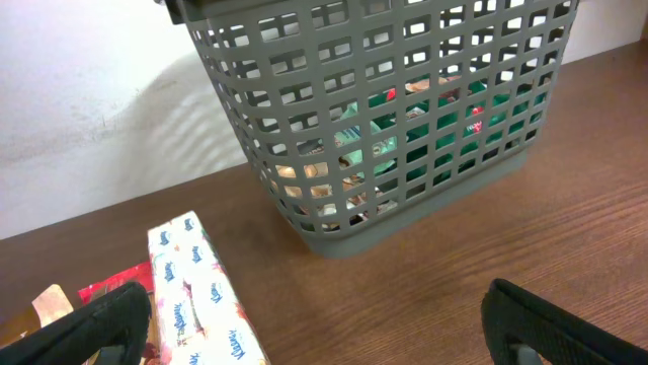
Q1. What's the camera depth reading for the surface at x=552, y=176? I need it in centimeters. Digits only.
A1. 40.5

Q2. Which object lies further away from the lens, the surface at x=534, y=162 or the surface at x=94, y=348?
A2. surface at x=534, y=162

Q3. Check whether the distance from the camera to the surface at x=182, y=38 exceeds 20 cm. Yes or no?
A3. yes

Q4. Report the point-to-point distance between the surface at x=182, y=38 and the surface at x=227, y=22. I need it in centimeters. Digits only.
A4. 35.6

